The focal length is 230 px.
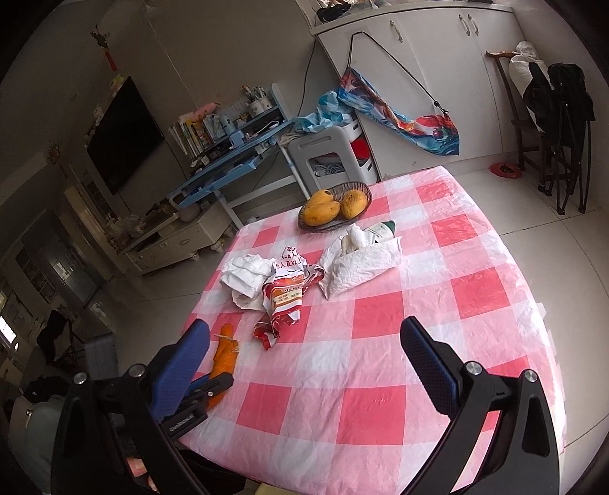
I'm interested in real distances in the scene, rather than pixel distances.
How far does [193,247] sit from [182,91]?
3.878 feet

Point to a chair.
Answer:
(552, 114)

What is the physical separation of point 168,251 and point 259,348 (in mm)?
1844

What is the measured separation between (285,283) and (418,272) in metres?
0.159

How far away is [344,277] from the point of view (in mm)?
265

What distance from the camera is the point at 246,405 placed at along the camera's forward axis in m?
0.206

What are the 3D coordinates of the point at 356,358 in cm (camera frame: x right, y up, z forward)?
(4.9, -9.7, 20.3)

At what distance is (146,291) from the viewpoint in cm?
183.8

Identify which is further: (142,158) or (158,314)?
(142,158)

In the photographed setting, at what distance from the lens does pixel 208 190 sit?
3.492 ft

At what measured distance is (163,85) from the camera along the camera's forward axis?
112.8cm

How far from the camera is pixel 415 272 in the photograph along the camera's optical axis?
0.245m

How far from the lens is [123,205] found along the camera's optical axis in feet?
6.686

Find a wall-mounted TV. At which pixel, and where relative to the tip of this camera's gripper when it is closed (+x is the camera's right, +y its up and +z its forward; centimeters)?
(126, 133), offset (-154.7, 109.4, 124.9)

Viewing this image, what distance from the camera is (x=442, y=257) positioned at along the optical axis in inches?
9.43

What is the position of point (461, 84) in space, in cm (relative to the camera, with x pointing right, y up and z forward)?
(75.6, 82.5, 70.0)

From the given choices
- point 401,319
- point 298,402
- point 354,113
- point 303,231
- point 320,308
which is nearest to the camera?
point 298,402

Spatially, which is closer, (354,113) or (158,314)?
(354,113)

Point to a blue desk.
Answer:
[226, 161]

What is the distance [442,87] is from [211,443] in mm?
1375
